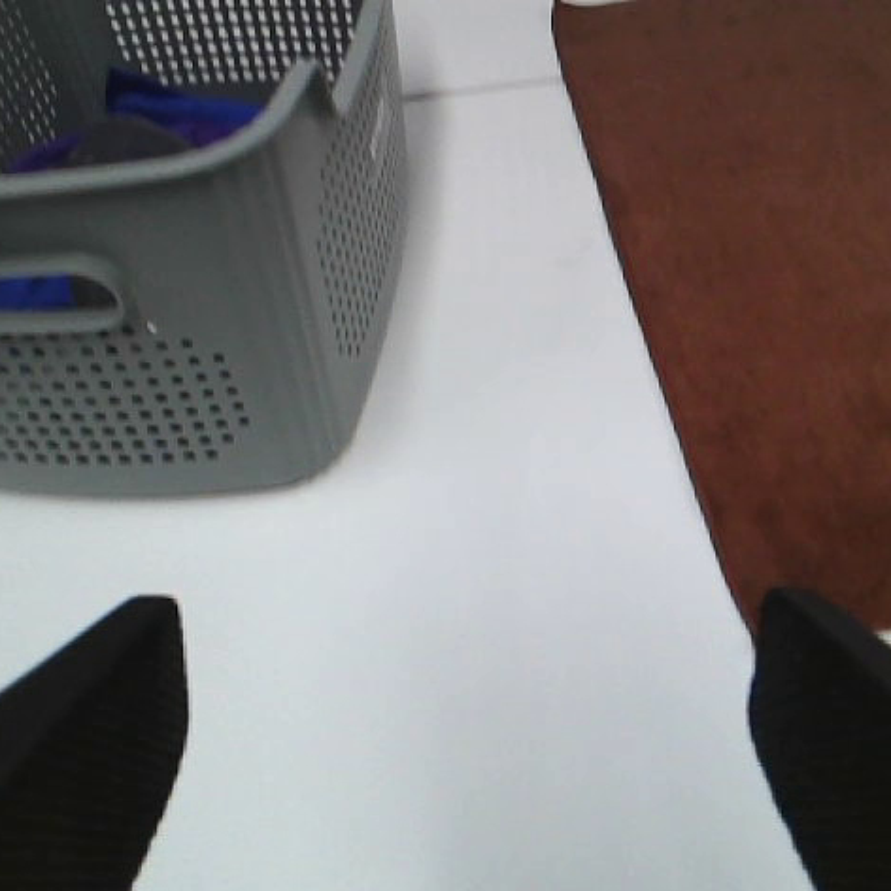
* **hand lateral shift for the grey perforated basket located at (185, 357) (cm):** 11.3 to the left
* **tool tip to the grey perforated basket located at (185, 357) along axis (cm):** 27.3
